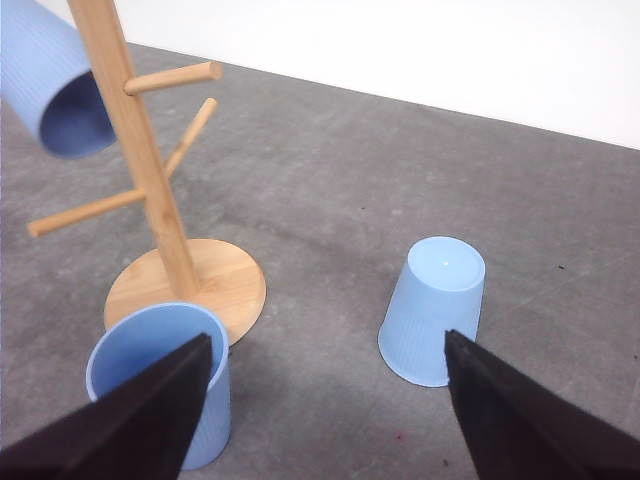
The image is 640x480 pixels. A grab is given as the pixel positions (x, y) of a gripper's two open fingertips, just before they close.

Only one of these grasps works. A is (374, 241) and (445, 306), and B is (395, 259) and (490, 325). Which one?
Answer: B

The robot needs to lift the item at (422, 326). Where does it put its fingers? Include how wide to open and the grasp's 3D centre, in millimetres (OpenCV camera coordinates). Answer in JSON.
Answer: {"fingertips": [[384, 281], [493, 311]], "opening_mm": 83, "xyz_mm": [84, 44, 349]}

